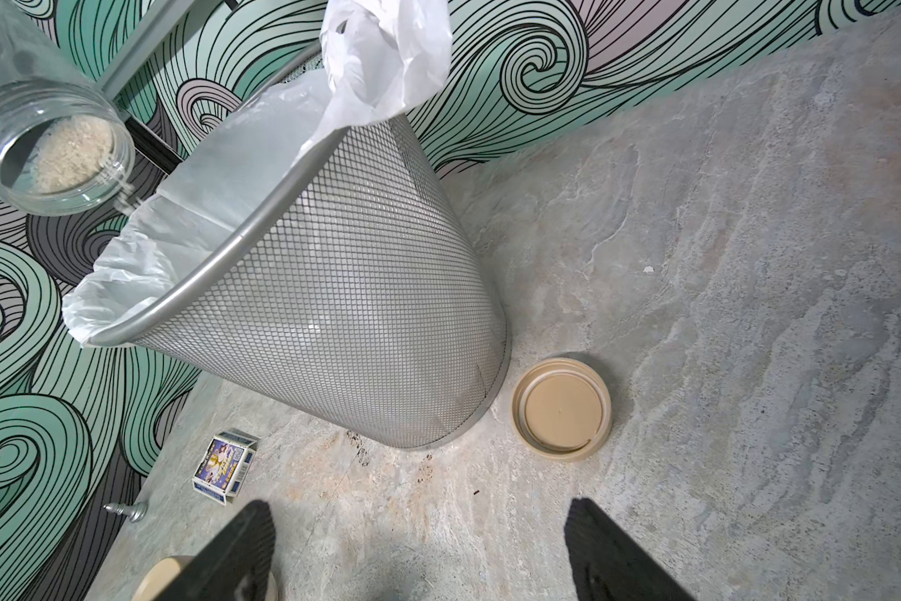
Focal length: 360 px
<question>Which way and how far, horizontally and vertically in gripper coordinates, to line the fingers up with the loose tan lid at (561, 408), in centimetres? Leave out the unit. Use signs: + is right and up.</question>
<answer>(13.0, -12.6)</answer>
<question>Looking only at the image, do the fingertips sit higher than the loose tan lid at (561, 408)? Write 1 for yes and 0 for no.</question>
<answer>0</answer>
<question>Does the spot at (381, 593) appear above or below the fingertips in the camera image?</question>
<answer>below</answer>
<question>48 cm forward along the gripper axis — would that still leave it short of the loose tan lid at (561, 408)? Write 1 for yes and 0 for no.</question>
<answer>0</answer>
